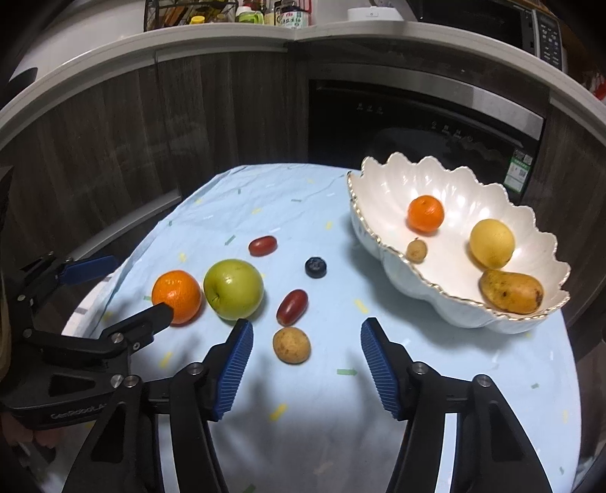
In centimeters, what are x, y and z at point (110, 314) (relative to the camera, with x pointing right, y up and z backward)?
(-19.9, -5.3, -17.0)

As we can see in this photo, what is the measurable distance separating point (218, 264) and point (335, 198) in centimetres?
21.0

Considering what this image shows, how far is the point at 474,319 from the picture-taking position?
0.123m

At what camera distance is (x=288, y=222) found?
0.923 feet

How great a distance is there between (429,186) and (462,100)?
0.238 meters

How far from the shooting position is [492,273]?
18.0 cm

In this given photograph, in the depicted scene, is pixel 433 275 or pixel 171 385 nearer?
pixel 171 385

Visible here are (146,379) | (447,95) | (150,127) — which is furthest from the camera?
(150,127)

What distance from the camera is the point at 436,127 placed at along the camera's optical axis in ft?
1.222

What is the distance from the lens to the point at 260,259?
235 millimetres

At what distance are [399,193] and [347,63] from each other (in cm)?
40.1

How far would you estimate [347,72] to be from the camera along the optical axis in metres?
0.424

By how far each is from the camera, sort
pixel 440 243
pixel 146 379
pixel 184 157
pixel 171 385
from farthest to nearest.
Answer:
pixel 184 157
pixel 440 243
pixel 146 379
pixel 171 385

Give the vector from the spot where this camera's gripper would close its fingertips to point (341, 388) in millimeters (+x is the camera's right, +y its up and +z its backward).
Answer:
(23, -52, -16)

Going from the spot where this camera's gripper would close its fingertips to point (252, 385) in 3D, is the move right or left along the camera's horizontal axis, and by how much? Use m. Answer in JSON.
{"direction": "left", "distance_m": 0.039}

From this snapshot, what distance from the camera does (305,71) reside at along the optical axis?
49.0 cm

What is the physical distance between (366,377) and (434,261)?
0.148 m

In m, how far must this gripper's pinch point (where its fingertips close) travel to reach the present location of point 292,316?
0.052

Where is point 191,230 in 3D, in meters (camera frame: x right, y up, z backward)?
(-0.142, 0.039, -0.263)

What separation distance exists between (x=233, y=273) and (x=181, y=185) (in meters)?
0.440

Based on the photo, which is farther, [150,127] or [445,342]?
[150,127]

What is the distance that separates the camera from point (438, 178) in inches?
11.59

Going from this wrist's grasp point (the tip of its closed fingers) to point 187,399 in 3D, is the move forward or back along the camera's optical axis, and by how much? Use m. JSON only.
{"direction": "back", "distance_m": 0.070}

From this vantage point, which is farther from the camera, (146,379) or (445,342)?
(445,342)

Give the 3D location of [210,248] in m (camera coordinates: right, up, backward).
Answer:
(-0.107, 0.015, -0.244)

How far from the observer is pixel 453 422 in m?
0.115

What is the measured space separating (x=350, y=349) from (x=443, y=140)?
1.508ft
